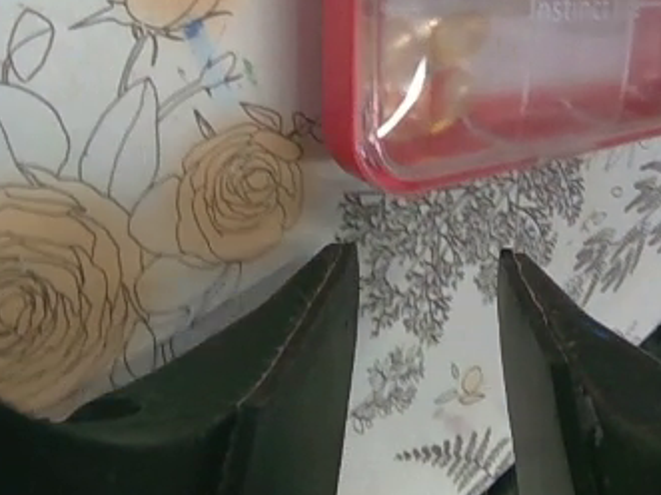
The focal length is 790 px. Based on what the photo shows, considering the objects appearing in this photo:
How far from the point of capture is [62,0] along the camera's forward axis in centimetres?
11.7

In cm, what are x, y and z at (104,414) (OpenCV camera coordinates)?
(-2.2, 1.6, 8.1)

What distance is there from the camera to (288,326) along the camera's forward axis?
105mm

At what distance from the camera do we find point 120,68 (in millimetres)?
125

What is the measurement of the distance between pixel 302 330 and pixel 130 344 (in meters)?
0.049

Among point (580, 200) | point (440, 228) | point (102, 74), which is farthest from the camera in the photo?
point (580, 200)

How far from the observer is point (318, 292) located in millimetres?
118

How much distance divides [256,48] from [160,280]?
4.3cm

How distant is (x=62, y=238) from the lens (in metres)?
0.128

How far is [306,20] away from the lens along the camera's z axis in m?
0.142

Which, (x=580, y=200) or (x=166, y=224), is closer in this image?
(x=166, y=224)

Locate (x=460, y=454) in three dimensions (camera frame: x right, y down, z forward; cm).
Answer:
(3.4, 5.4, 20.9)

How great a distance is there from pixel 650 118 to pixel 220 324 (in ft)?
0.391

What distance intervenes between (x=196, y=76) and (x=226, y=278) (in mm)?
38

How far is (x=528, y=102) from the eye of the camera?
17.4 centimetres

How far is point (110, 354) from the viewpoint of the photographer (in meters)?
0.139

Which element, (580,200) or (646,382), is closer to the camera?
(646,382)

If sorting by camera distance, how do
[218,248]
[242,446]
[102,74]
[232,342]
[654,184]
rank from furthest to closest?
[654,184] > [218,248] > [102,74] > [232,342] > [242,446]

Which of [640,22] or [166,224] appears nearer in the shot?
[166,224]

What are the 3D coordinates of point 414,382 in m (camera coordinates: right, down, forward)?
(0.020, 0.032, 0.189)

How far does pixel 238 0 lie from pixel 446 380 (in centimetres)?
10.8

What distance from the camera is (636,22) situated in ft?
0.613

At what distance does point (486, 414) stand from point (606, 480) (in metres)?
0.166
